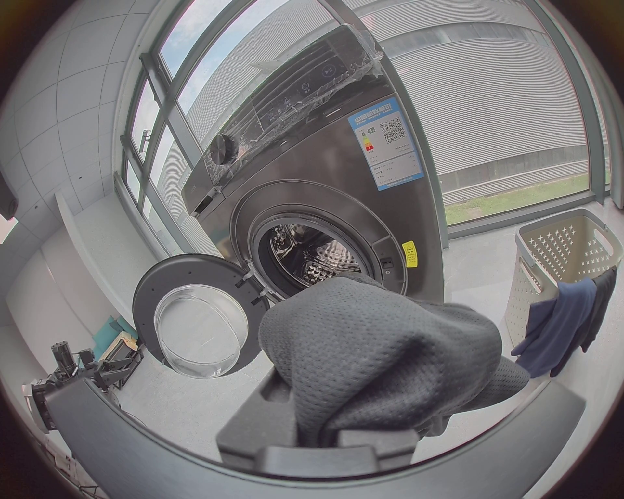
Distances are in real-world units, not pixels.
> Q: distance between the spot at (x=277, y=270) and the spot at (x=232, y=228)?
About 0.191 metres.
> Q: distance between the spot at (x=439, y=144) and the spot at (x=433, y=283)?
About 0.794 metres.
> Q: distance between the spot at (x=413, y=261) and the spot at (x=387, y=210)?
About 0.104 metres.
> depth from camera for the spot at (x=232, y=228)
About 0.423 metres.
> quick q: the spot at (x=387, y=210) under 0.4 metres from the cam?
Yes.
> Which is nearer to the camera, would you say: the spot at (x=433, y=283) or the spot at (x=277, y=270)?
The spot at (x=433, y=283).
